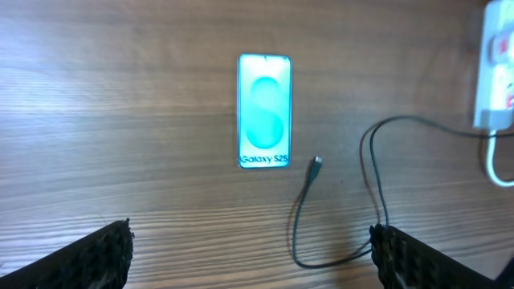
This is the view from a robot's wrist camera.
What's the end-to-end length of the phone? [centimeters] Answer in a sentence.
My estimate is 14.5 cm.
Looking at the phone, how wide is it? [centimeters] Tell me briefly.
About 7.1 cm.
